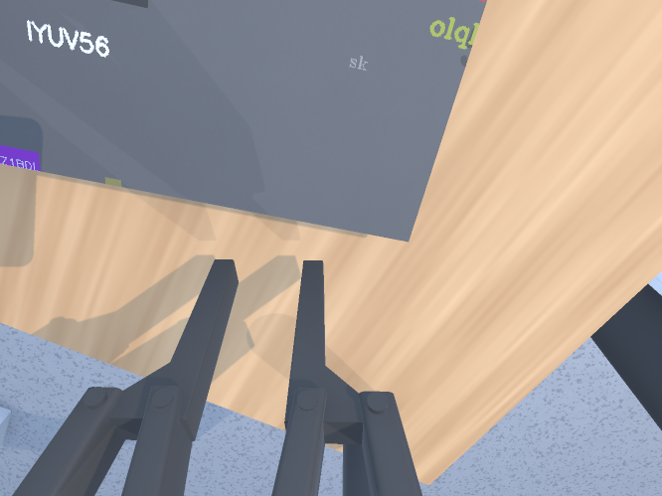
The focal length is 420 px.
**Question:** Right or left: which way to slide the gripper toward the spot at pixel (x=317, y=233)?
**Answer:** Right.

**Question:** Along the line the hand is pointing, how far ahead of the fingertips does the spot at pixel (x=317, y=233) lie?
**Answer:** Approx. 12 millimetres.

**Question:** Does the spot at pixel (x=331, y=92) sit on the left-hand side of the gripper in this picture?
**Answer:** No.

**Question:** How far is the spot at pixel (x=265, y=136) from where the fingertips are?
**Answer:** Approx. 44 millimetres.

